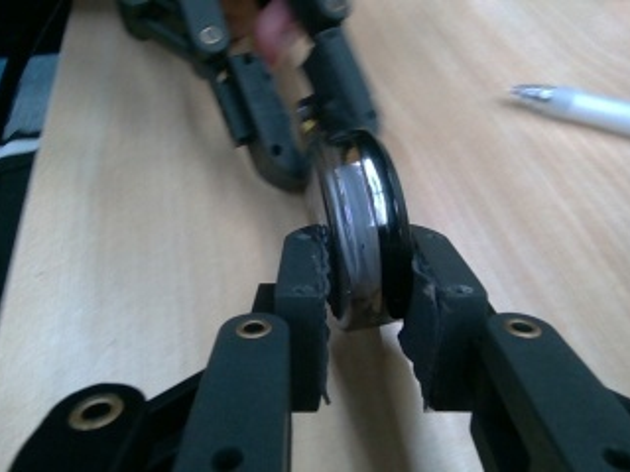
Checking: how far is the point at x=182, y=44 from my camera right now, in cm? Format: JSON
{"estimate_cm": 13.0}
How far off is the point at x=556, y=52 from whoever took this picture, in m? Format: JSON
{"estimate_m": 0.196}
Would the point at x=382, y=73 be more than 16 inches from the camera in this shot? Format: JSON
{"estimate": false}
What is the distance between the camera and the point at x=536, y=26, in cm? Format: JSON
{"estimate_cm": 21.0}
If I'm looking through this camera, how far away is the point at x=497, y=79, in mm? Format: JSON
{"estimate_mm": 185}
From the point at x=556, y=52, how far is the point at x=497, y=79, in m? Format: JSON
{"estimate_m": 0.039}
